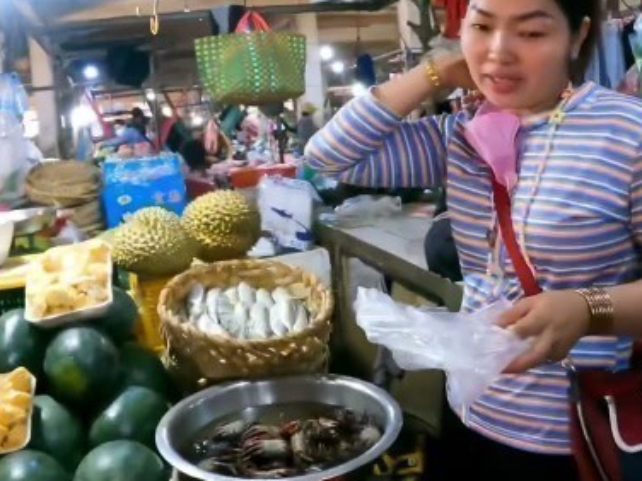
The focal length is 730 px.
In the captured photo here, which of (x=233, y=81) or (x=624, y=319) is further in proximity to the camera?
(x=233, y=81)

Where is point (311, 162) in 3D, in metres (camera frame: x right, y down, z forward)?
(-0.03, -0.20, 1.92)

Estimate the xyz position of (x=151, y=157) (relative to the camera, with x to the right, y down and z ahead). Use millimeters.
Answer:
(-1179, -573, 5069)

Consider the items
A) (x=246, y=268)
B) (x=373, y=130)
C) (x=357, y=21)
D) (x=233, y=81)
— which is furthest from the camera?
(x=357, y=21)

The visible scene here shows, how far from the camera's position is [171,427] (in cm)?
218

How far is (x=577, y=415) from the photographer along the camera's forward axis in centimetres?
156

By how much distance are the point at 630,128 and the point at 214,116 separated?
30.4ft

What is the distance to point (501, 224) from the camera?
1.60 m

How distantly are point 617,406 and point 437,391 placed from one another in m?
1.41

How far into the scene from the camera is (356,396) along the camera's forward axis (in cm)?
235

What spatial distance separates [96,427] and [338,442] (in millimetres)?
801

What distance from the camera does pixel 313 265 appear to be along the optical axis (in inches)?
173

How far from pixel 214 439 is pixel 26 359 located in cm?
77

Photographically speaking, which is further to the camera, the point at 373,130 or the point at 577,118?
the point at 373,130

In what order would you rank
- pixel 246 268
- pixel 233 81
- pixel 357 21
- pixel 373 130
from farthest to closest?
pixel 357 21
pixel 233 81
pixel 246 268
pixel 373 130

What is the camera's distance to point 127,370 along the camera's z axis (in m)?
2.63

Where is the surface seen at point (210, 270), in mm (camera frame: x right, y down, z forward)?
(-488, 132, 3236)

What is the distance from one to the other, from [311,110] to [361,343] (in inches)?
322

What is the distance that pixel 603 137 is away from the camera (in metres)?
1.47

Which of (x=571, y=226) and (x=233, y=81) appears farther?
(x=233, y=81)

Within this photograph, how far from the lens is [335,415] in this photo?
2319 mm

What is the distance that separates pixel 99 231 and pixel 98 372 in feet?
8.96

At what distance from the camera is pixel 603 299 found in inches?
54.8
